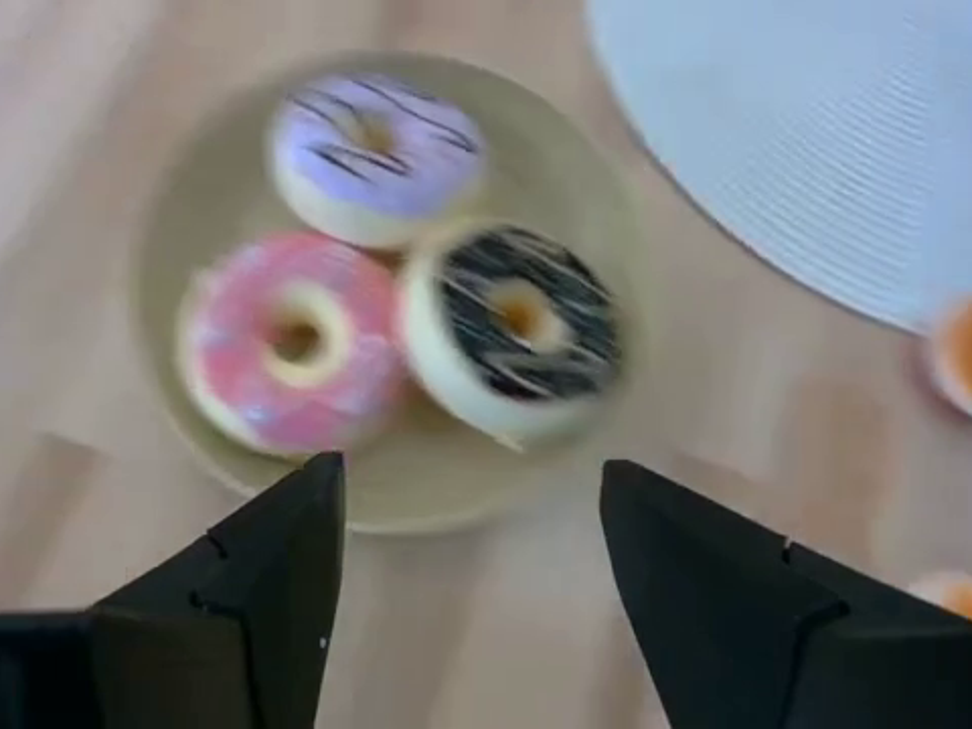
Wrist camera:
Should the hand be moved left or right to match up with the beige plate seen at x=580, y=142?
The beige plate seen at x=580, y=142? right.
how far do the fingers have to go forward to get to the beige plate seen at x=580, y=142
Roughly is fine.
Something like 19 cm.
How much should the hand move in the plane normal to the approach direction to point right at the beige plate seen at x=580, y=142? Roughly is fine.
It's 5 cm to the right and 5 cm up in the gripper's frame.
